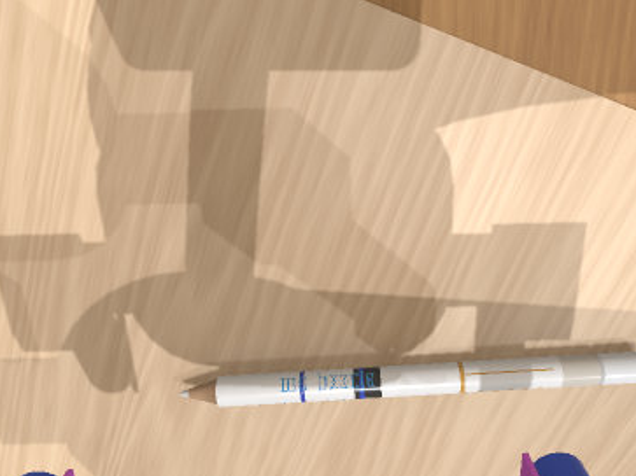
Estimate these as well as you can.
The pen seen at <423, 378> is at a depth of 146 millimeters.
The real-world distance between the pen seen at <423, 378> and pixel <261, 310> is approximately 46 millimeters.
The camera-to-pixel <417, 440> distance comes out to 161 millimeters.
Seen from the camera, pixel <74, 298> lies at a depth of 151 millimeters.
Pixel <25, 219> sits 144 millimeters from the camera.
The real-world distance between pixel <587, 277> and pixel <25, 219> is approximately 144 millimeters.
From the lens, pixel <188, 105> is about 133 millimeters away.
